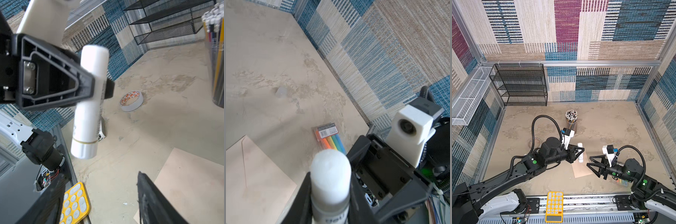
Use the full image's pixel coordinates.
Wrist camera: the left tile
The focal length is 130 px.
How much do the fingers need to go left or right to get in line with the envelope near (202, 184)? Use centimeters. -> Roughly 17.3 cm right.
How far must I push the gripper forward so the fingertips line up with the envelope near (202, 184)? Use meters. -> Approximately 0.076 m.
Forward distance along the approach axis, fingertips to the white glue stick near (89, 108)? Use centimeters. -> Still 3.4 cm.
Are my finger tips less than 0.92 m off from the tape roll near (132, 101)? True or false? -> true
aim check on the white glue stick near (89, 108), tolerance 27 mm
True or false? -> false
